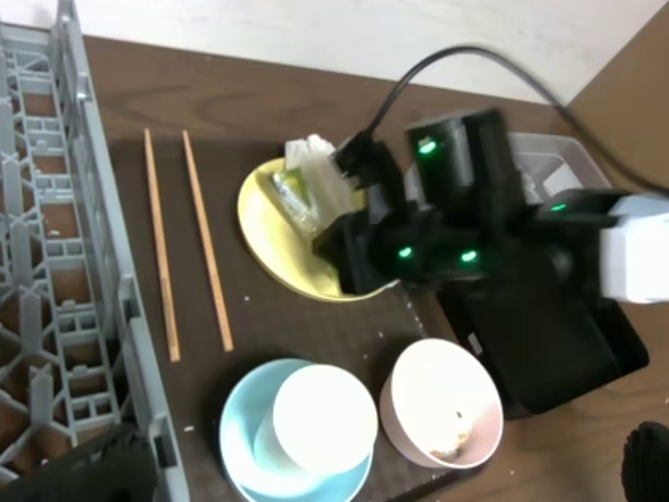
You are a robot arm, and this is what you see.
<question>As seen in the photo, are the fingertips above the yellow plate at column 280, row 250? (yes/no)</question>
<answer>No</answer>
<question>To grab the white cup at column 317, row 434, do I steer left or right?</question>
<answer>Left</answer>
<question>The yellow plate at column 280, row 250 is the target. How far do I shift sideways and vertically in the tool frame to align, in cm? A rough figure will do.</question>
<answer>Left by 10 centimetres; down by 14 centimetres</answer>
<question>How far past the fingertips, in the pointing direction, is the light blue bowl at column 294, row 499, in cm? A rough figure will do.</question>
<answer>20 centimetres</answer>
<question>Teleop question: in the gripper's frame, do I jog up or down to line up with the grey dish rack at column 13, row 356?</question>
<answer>Down</answer>
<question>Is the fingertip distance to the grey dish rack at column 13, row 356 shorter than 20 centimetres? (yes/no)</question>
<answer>No</answer>
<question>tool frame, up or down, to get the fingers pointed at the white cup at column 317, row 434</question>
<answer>Down</answer>
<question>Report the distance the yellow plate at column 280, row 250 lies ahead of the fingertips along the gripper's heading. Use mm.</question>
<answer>402 millimetres</answer>
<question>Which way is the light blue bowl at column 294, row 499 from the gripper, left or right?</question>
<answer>Left</answer>
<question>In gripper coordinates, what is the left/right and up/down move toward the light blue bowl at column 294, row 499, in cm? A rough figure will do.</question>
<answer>Left by 7 centimetres; down by 26 centimetres</answer>
